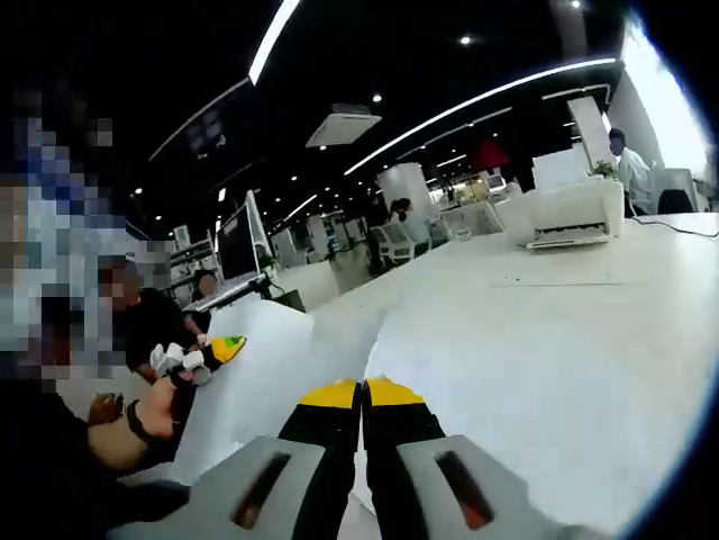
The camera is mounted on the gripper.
If I'm looking through this camera, how far away is pixel (255, 277)? ~68.7 centimetres
Camera distance of pixel (549, 270)? ~37.5 centimetres
What's the distance from my viewpoint to pixel (466, 330)? ~31.7 centimetres
What is the depth value of pixel (342, 197)? ~547.5 centimetres
is pixel (517, 340) further away than 40 centimetres from cam
(yes/no) no
Is pixel (242, 333) less than 75 centimetres away from where the picture was taken? (yes/no) yes
What's the camera's distance to pixel (390, 233)? ~336.2 centimetres
What is the distance between pixel (255, 277) and pixel (242, 333), measured point to point? ~42.3 centimetres
